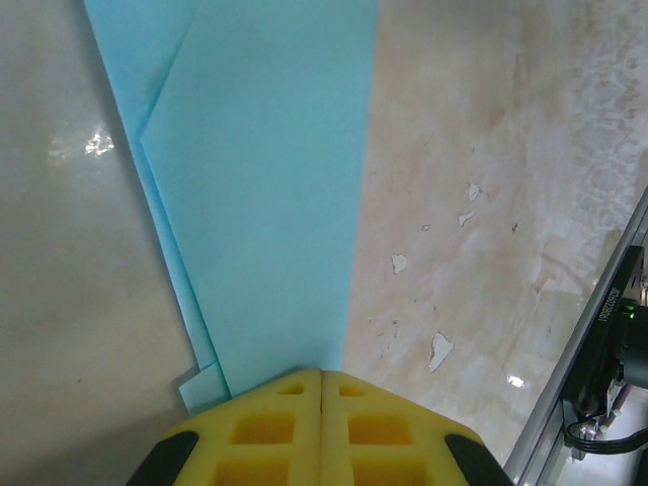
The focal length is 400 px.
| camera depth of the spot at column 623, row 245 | 34 cm |
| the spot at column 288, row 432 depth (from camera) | 7 cm |
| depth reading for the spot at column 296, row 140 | 8 cm |
